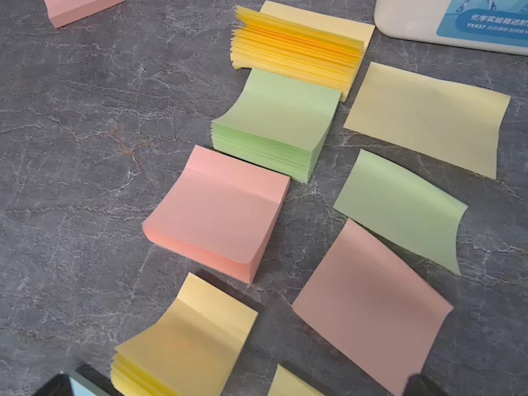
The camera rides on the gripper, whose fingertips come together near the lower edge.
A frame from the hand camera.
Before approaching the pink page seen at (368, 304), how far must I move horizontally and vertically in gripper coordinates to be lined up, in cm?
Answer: Right: 8.0 centimeters, then down: 5.6 centimeters
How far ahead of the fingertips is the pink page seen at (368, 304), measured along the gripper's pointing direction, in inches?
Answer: 3.8 inches
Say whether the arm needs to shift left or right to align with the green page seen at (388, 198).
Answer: Right
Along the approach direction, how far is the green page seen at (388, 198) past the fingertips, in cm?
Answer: 14.6 centimeters
